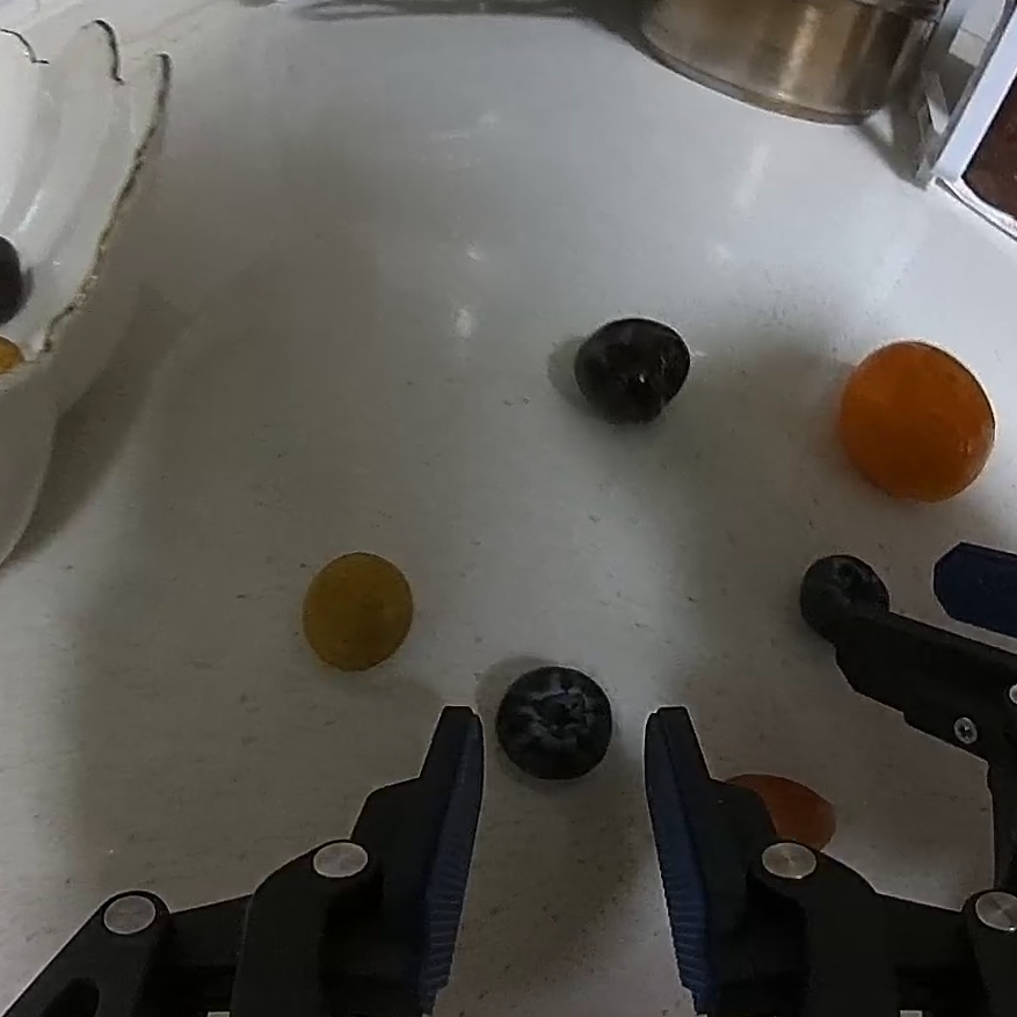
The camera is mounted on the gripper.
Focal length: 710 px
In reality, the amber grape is 2.3 cm wide.
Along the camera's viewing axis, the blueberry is 13.0 cm out.
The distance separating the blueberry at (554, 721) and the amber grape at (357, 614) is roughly 4.3 cm.
